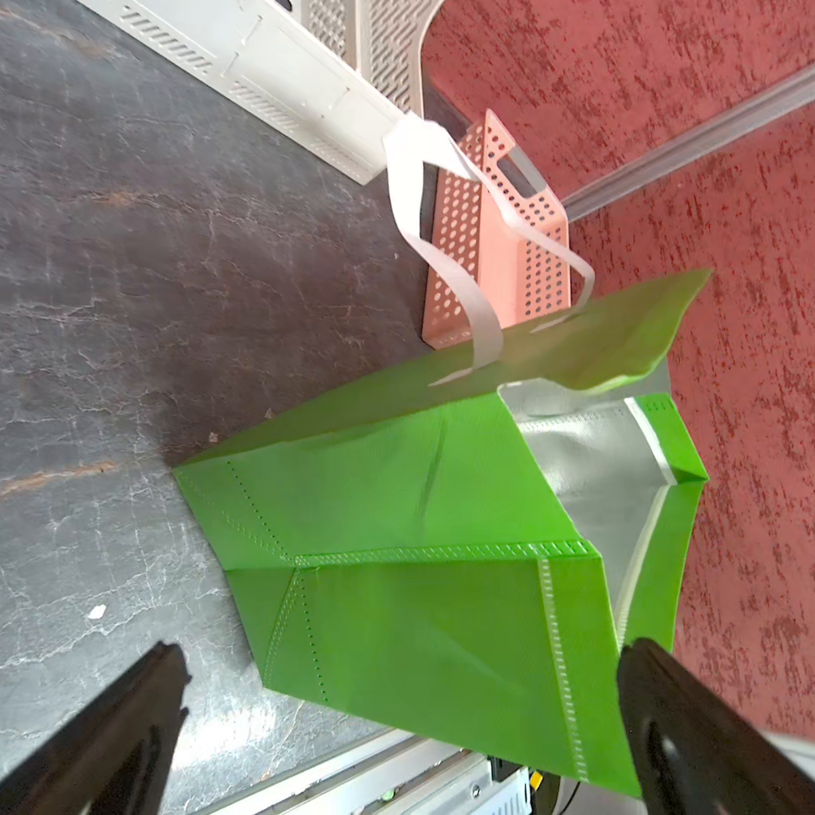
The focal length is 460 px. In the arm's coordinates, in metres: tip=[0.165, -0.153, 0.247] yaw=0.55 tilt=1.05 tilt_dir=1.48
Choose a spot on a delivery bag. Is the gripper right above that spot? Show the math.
Delivery bag: at (426, 508)
Going straight down, the gripper lands at: (92, 595)
Error right in the picture: about 0.062 m
Error up in the picture: about 0.036 m
Picture right, in the arm's axes = (cos(yaw), sin(yaw)) = (cos(0.55), sin(0.55)) = (0.853, 0.523)
Picture up, in the arm's axes = (-sin(yaw), cos(yaw)) = (-0.523, 0.853)
Move = error right * picture right + error up * picture up = 0.062 * (0.853, 0.523) + 0.036 * (-0.523, 0.853) = (0.034, 0.063) m
Goal = tip + move = (0.165, -0.153) + (0.034, 0.063) = (0.199, -0.090) m
Length of the move = sqrt(0.034^2 + 0.063^2) = 0.072 m
Lined up (within 0.02 m)? 0.072 >= 0.02, so no
